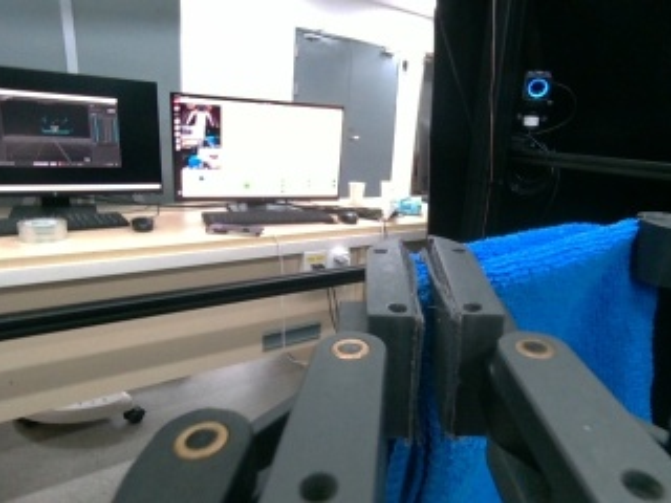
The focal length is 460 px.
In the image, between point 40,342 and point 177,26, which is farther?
point 177,26

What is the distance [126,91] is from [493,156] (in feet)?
3.74

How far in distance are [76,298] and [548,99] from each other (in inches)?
53.37

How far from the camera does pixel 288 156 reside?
5.581 feet

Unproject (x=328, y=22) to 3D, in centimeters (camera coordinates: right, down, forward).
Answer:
(-6.4, -217.0, 430.4)

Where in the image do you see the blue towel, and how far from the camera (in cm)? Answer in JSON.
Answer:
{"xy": [563, 304], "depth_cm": 15.0}

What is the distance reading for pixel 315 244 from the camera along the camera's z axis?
1.44m

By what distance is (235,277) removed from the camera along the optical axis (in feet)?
4.39

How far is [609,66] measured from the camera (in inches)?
43.68

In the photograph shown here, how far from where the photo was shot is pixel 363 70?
4665 millimetres

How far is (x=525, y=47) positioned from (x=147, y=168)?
1.23 metres

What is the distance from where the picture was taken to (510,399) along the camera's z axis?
6.3 cm

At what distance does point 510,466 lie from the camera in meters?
0.07

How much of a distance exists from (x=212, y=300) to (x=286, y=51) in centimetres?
373.6

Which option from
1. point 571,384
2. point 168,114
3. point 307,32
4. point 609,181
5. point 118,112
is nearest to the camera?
point 571,384

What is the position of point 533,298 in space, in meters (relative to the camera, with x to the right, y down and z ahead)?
(0.059, 0.014, 0.131)

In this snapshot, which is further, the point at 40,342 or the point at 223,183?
the point at 223,183

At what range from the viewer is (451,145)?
1303 millimetres
